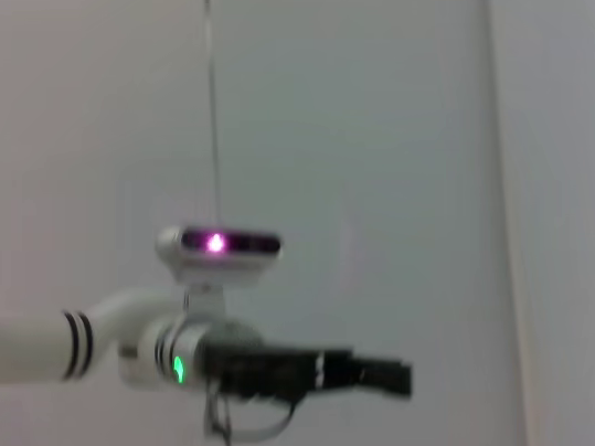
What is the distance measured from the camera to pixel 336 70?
0.84 metres

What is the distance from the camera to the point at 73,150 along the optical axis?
0.75 m

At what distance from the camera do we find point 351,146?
834mm

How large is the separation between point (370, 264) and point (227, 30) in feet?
1.09

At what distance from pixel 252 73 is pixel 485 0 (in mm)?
314

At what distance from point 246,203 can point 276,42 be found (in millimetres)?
204

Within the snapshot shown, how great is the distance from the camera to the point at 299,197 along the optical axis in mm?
809

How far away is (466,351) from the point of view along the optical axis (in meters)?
0.84

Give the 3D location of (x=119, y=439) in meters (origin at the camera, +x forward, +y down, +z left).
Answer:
(0.721, 0.234, 0.191)

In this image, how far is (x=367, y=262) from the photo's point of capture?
2.694 feet

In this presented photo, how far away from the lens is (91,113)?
2.490ft

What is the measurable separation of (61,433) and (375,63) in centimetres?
56.7

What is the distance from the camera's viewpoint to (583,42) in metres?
0.78

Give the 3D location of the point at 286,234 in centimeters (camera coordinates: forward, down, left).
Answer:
(79.9, 1.4, 1.3)

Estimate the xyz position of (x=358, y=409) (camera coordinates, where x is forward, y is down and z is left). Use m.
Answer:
(0.795, 0.222, -0.072)

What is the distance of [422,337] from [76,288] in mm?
413

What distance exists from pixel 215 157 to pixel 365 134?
19.2 cm

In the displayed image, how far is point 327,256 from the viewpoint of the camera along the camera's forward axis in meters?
0.81
